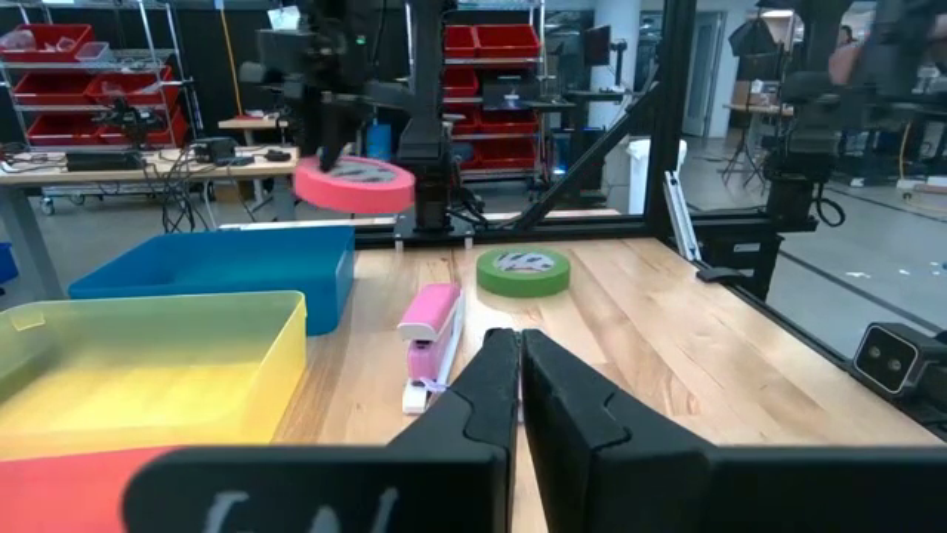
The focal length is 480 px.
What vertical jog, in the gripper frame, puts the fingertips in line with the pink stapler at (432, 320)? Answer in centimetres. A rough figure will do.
down 10
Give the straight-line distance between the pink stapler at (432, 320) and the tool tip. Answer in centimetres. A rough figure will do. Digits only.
24
